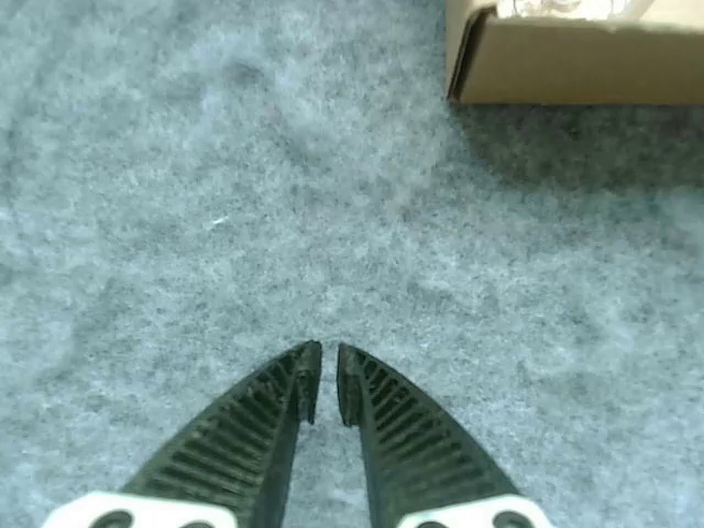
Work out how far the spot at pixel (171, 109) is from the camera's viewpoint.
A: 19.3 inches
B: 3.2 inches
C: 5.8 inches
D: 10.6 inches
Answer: C: 5.8 inches
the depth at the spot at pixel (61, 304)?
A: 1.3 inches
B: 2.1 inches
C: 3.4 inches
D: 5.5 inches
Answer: D: 5.5 inches
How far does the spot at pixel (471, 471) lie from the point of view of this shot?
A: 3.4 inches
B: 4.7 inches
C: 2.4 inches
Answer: A: 3.4 inches
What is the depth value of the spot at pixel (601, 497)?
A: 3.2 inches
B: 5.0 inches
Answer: B: 5.0 inches
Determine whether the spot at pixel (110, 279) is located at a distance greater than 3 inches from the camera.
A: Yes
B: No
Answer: A: Yes
